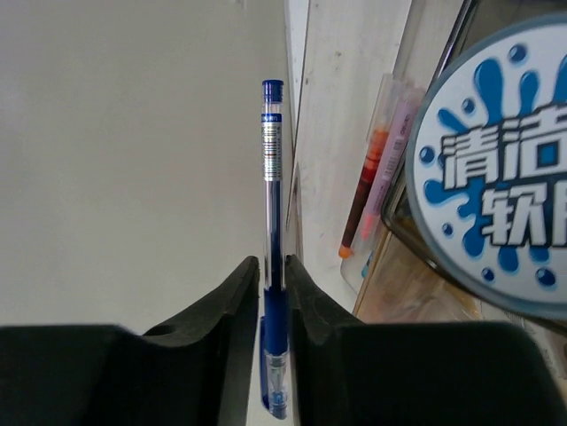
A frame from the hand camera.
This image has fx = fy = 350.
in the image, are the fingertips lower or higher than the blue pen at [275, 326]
Higher

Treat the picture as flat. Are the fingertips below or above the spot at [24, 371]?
Above

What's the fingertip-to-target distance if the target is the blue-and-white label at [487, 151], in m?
About 0.092 metres

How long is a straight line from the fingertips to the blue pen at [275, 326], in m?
About 0.032 metres

